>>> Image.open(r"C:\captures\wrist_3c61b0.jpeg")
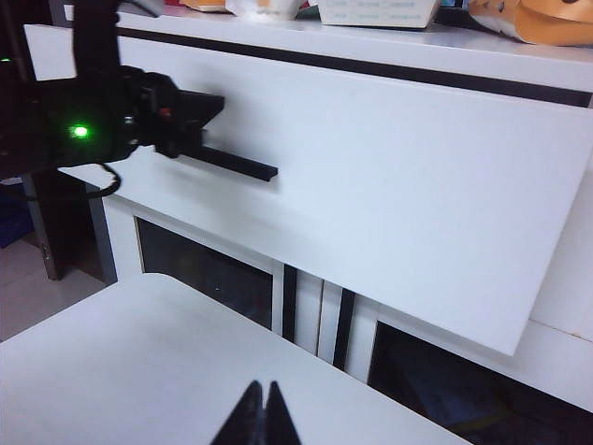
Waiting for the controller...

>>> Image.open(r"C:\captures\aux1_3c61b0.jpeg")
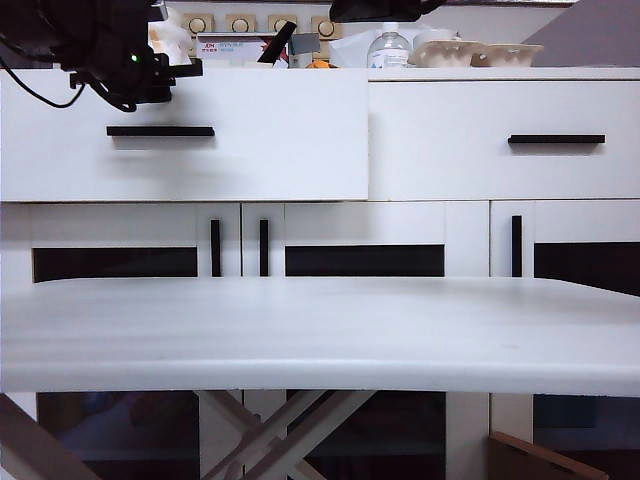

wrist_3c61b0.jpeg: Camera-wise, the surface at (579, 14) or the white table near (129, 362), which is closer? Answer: The surface at (579, 14).
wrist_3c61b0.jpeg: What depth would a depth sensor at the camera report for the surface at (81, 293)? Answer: 170.0 centimetres.
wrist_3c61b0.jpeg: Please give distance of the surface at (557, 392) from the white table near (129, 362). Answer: 42.0 centimetres.
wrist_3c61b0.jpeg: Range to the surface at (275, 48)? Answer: 40.4 centimetres.
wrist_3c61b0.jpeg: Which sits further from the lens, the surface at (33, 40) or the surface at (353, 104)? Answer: The surface at (33, 40).
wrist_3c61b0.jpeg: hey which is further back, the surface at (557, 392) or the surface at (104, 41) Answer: The surface at (557, 392).
